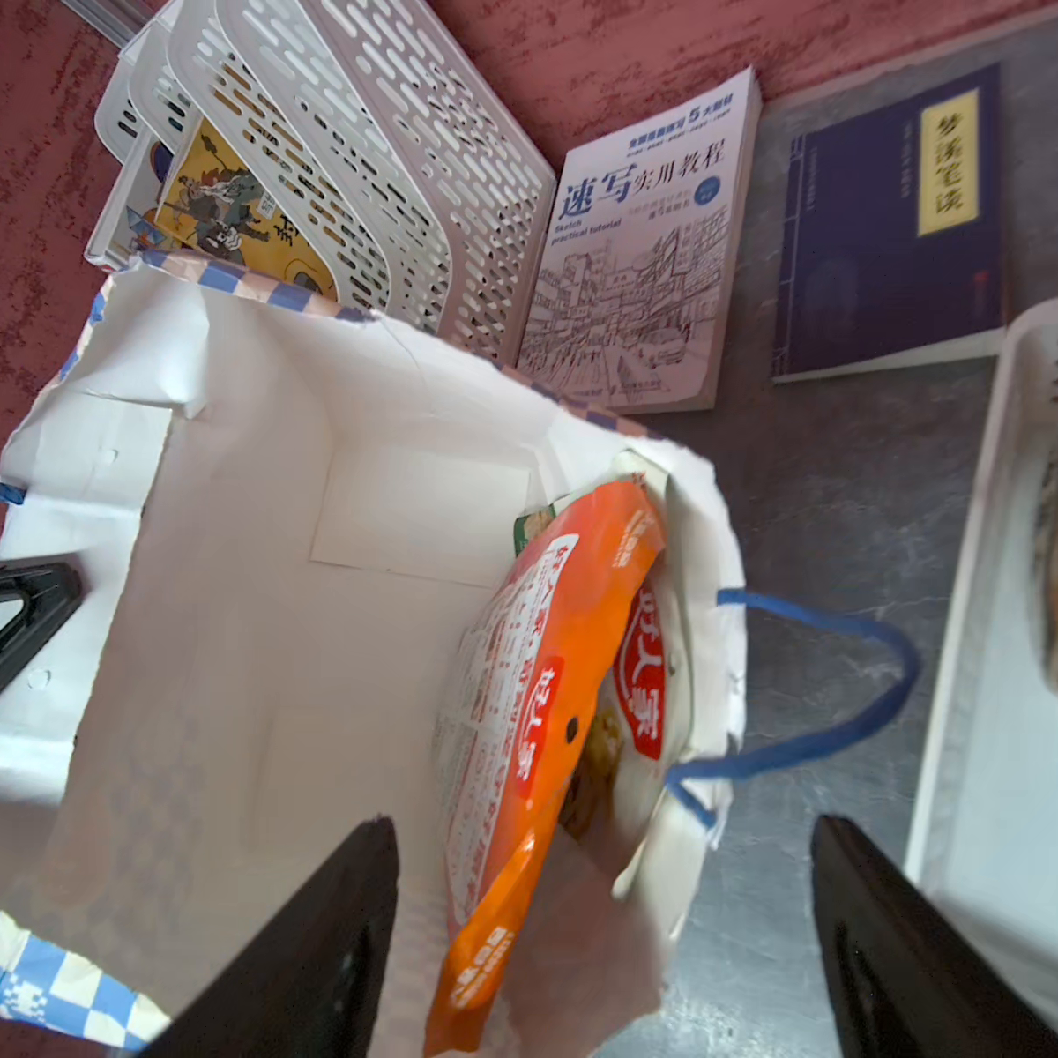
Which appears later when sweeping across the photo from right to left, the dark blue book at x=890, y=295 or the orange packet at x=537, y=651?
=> The orange packet
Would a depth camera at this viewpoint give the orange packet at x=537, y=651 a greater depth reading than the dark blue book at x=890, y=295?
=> No
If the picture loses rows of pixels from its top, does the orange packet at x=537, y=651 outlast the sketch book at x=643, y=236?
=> Yes
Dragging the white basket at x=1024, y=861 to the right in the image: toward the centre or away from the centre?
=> Away from the centre
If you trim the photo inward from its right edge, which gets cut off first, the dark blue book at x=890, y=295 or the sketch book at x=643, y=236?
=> The dark blue book
